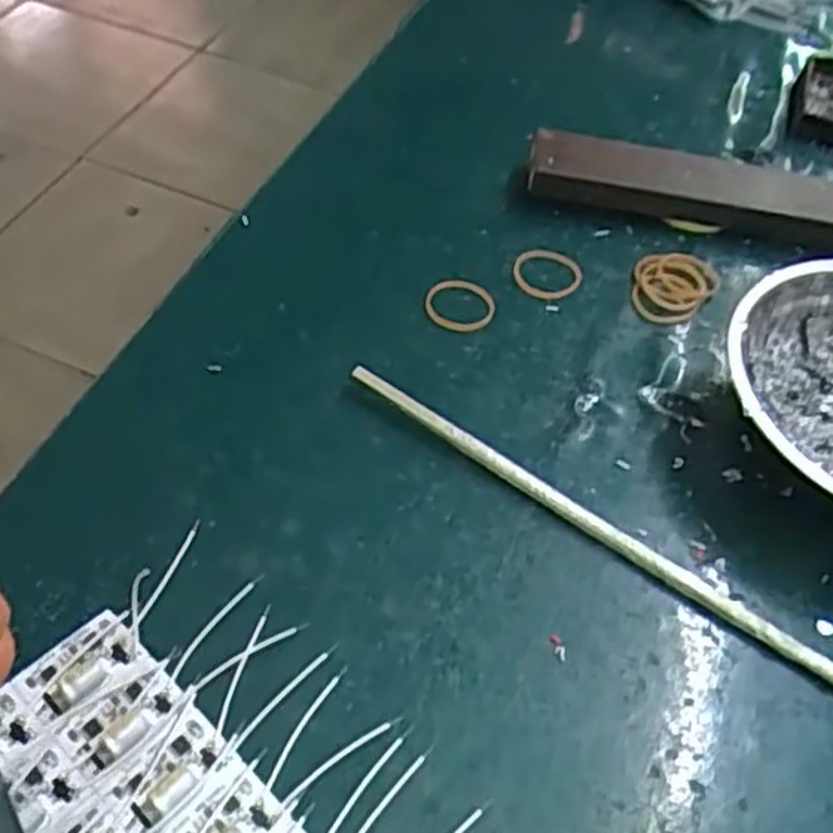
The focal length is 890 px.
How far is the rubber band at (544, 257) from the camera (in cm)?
40.2
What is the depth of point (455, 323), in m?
0.383
